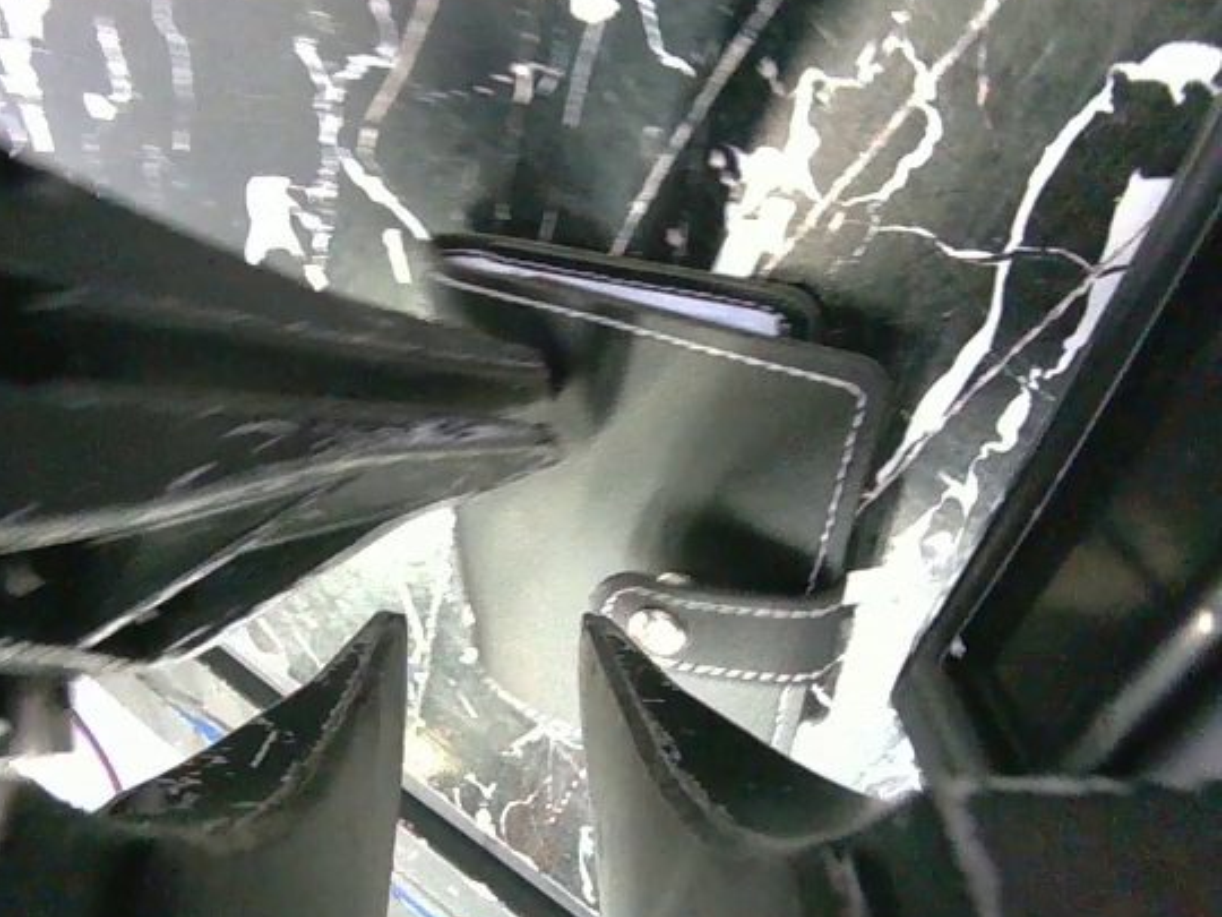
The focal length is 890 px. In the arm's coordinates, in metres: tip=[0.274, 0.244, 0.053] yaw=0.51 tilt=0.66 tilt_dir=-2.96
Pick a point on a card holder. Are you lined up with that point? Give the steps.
Card holder: pixel (691, 519)
Where the gripper would land if lowered vertically: (585, 546)
Gap right in the picture ≈ 0.019 m
Gap up in the picture ≈ 0.016 m
Picture right, in the arm's axes = (cos(yaw), sin(yaw)) = (cos(0.51), sin(0.51)) = (0.873, 0.488)
Picture up, in the arm's axes = (-sin(yaw), cos(yaw)) = (-0.488, 0.873)
Move = gap right * picture right + gap up * picture up = 0.019 * (0.873, 0.488) + 0.016 * (-0.488, 0.873) = (0.009, 0.023) m
Goal = tip + move = (0.274, 0.244) + (0.009, 0.023) = (0.283, 0.267) m
Distance to move = sqrt(0.009^2 + 0.023^2) = 0.025 m
Lined up (within 0.02 m)? 0.025 >= 0.02, so no
